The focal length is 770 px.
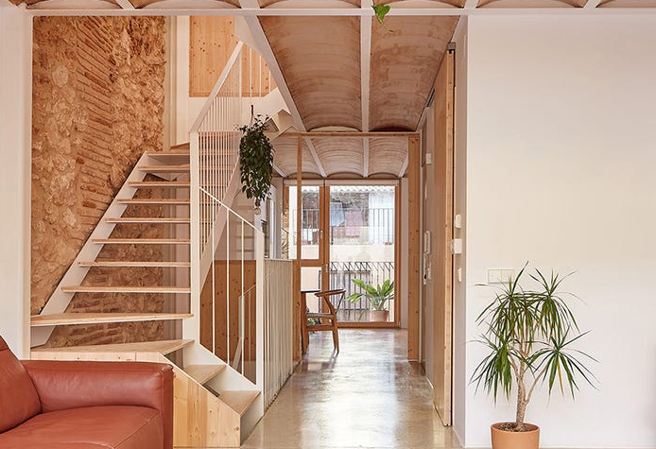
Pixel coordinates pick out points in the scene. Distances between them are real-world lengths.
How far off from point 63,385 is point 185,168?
3253 mm

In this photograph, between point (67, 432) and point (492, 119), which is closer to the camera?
point (67, 432)

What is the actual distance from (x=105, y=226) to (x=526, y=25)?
3853 mm

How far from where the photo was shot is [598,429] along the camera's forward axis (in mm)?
4480

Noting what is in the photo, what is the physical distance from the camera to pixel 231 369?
18.5 feet

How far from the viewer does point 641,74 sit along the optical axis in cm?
448

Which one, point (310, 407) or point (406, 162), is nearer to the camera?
point (310, 407)

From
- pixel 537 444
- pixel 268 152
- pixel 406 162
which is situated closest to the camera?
pixel 537 444

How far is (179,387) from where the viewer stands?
4713 mm

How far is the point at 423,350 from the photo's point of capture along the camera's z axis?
8.28m

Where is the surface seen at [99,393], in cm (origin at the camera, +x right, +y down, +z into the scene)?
(-111, 83, 386)

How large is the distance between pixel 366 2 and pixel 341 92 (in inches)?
105

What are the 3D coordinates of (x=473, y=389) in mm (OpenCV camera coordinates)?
(860, 979, 4533)

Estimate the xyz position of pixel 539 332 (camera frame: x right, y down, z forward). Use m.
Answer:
(1.25, 0.64, 4.49)

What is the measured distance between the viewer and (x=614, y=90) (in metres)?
4.50

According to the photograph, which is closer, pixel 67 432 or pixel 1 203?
pixel 67 432

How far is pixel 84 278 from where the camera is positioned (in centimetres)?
625

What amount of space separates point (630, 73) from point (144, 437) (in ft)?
11.1

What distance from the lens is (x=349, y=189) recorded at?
13073mm

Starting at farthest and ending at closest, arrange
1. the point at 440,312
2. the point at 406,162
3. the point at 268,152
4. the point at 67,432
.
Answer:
the point at 406,162 → the point at 268,152 → the point at 440,312 → the point at 67,432

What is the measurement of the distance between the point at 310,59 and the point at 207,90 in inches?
143

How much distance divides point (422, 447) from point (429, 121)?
11.9ft

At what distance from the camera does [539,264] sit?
4.50 meters
